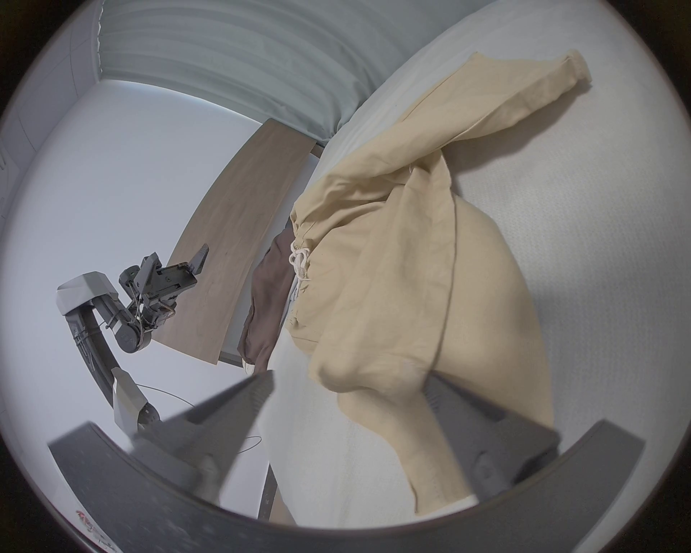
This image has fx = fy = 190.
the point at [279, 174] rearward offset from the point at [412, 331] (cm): 90.4
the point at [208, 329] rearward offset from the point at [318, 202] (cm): 50.7
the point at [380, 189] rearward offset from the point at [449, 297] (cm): 8.4
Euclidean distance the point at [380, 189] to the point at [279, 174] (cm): 106.5
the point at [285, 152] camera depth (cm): 103.6
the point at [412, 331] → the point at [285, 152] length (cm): 132.3
